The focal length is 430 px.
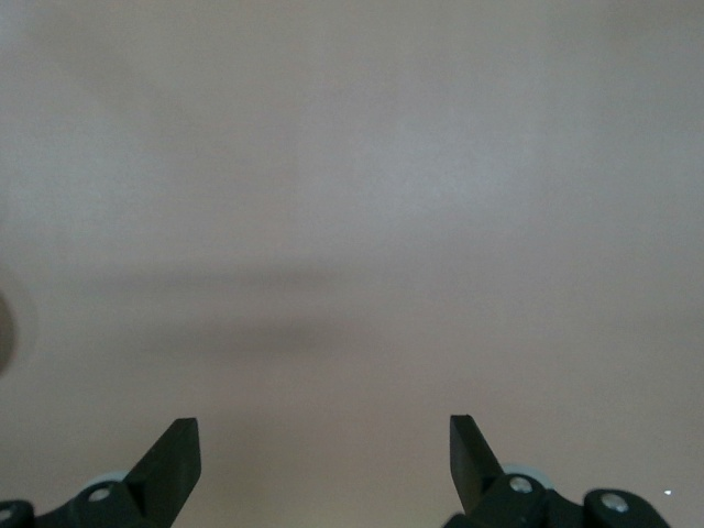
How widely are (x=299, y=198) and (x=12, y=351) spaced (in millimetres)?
496

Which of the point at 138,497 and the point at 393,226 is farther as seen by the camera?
the point at 393,226

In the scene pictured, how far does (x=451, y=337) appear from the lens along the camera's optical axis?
623 mm

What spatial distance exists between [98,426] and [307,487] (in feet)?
1.103

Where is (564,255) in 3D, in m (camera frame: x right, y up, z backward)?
(0.300, 0.014, -0.604)

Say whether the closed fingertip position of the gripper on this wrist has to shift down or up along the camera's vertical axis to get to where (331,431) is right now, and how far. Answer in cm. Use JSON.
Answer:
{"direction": "down", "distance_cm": 19.2}

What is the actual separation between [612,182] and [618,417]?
350 mm

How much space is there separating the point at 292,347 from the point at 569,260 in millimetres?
420

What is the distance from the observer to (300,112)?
0.587 meters

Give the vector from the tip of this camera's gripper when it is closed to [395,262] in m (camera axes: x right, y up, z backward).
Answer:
(0.069, 0.065, -0.447)

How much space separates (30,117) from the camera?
0.595 meters

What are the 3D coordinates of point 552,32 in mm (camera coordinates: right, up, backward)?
(265, 313, -565)

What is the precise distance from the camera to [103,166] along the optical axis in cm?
60.2

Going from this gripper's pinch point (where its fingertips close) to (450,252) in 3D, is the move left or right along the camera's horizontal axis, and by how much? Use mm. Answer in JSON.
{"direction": "right", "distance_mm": 147}

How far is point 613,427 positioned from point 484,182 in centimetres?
41.9

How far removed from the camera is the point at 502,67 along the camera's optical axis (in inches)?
22.54

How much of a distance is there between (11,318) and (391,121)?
24.86 inches

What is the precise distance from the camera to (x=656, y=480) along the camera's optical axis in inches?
25.39

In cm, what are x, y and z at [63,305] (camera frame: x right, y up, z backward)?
(-43.5, -5.9, -62.9)

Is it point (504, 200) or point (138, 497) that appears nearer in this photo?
point (138, 497)

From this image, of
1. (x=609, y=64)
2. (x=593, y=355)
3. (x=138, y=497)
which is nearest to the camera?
(x=138, y=497)

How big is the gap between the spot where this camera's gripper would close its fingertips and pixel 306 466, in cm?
55.2

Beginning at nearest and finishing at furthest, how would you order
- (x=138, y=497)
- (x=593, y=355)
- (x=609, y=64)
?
(x=138, y=497) → (x=609, y=64) → (x=593, y=355)

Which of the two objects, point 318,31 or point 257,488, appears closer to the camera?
point 318,31

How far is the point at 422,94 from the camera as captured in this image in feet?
1.903

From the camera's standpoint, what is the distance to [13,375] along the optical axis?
64.3cm

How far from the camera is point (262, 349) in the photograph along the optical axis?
631 mm
